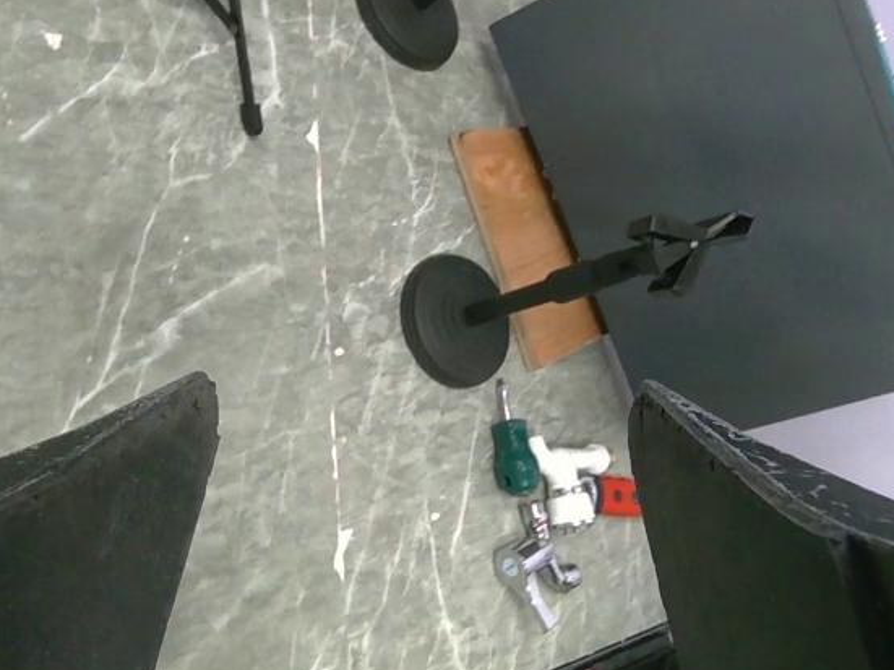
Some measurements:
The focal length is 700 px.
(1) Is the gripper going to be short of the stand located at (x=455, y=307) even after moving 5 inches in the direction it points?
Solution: Yes
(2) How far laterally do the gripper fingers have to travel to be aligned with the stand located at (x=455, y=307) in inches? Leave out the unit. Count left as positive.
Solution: -0.3
